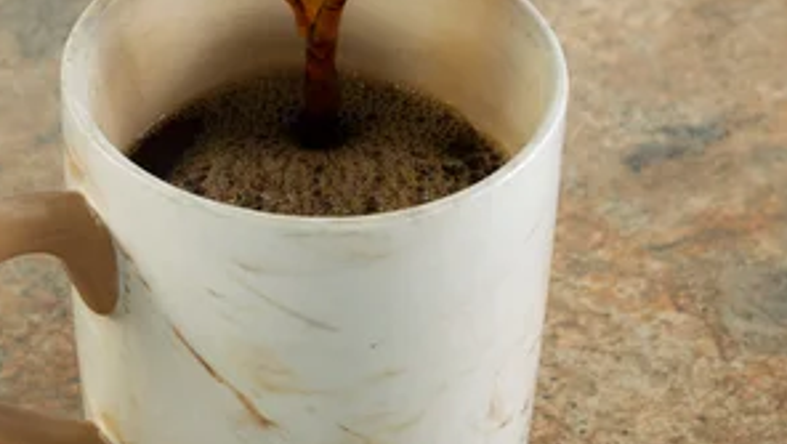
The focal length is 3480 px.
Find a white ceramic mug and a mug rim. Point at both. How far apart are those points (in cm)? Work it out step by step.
White ceramic mug: at (280, 312), depth ≈ 57.8 cm
Mug rim: at (291, 219), depth ≈ 56.8 cm
Gap in the image plane ≈ 1.6 cm
Depth gap = 57.8 - 56.8 = 1.0 cm
Total distance = sqrt(gap in the image plane^2 + depth gap^2) = sqrt(1.6^2 + 1.0^2) = 1.9 cm
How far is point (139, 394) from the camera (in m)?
0.606
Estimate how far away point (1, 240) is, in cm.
58.2
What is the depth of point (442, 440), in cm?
60.7
